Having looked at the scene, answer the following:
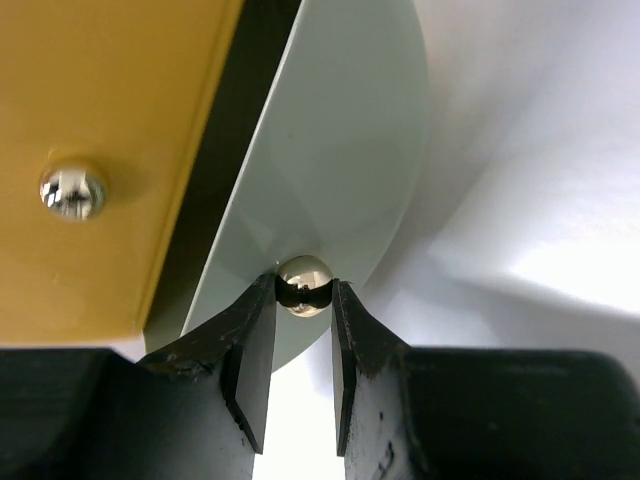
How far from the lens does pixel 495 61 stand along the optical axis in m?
0.15

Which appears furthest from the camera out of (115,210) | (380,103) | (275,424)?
(275,424)

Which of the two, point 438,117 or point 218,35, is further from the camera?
point 438,117

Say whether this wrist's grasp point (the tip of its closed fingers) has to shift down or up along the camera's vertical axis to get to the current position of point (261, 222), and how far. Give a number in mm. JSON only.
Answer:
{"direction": "up", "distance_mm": 24}

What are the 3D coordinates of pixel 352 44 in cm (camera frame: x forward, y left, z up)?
(11.4, -0.9, 5.8)

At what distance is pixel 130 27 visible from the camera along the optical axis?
12.4cm

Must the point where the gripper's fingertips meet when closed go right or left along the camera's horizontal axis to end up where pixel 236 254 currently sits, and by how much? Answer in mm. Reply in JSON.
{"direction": "left", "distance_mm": 23}

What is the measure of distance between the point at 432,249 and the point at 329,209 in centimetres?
5.7

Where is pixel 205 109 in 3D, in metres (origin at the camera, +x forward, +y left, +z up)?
(0.148, 0.043, 0.051)

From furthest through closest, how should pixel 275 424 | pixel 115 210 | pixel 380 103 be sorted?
pixel 275 424
pixel 115 210
pixel 380 103

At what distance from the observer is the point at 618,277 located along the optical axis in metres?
0.11

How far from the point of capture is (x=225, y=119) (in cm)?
15.5

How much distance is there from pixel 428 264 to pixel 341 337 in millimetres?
96

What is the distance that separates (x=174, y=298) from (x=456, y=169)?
0.15m

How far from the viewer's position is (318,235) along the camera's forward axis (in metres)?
0.15

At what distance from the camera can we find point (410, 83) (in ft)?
0.43

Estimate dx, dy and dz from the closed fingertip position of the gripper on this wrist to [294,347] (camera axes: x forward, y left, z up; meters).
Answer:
(0.035, 0.006, -0.032)

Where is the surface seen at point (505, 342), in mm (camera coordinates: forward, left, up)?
(142, -67, -36)

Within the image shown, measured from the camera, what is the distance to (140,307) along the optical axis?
0.691ft

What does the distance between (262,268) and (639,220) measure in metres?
0.12

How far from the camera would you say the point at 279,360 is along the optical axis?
0.603ft

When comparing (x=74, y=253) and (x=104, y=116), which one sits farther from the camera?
(x=74, y=253)

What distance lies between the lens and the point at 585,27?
0.13m

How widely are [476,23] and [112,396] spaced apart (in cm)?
18.5

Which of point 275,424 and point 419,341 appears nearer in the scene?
point 419,341

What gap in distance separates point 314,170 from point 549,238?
0.08 meters

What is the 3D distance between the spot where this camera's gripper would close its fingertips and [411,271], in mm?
59
